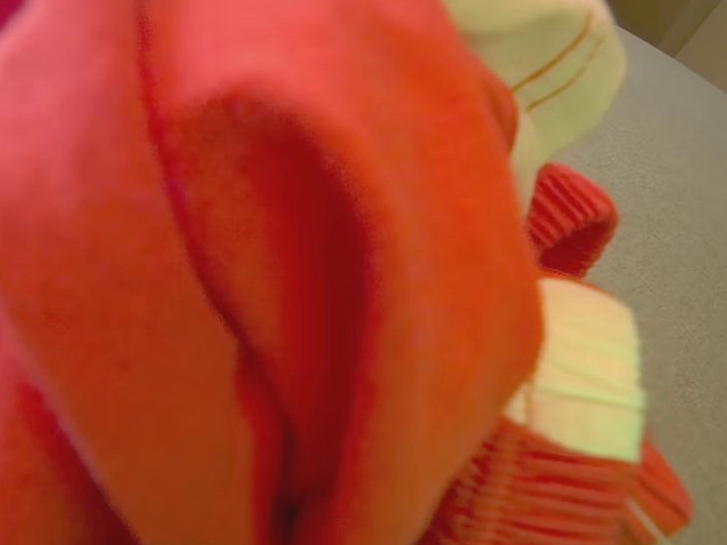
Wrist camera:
Q: distance between point x=674, y=229 and point x=656, y=26?
(a) 1.58 m (b) 0.72 m (c) 0.33 m
b

depth of point x=683, y=147
(a) 2.50 m (b) 0.44 m (c) 0.79 m (d) 1.40 m
b

Range to point x=674, y=229?
(a) 0.35 m (b) 0.49 m
a

Along the viewing direction, how far away is point x=659, y=304?
(a) 0.29 m (b) 0.11 m (c) 0.18 m
a

